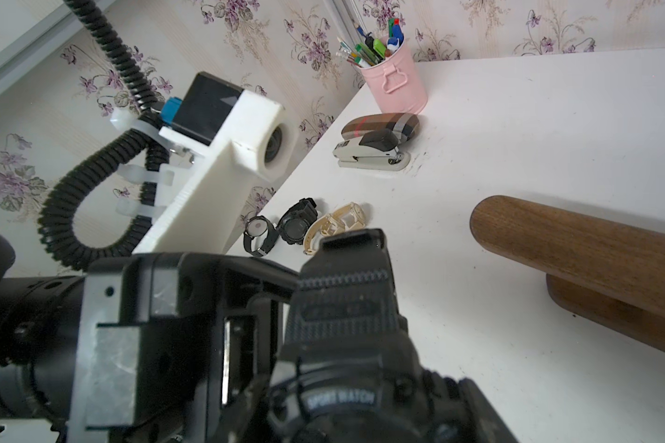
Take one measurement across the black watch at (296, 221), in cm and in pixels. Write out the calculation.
Physical size ≈ 8.0 cm
Edge pixels: (285, 241), (311, 198)
Apparent size = √((311 - 285)² + (241 - 198)²) = 50 px
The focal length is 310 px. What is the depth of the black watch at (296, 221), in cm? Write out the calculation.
Distance = focal length × physical size / apparent size = 310 × 8.0 / 50 = 49.6 cm
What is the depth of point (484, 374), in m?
0.298
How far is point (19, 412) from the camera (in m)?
0.119
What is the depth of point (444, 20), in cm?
60.8
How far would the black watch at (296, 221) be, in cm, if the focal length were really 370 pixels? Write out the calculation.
Distance = focal length × physical size / apparent size = 370 × 8.0 / 50 = 59.2 cm
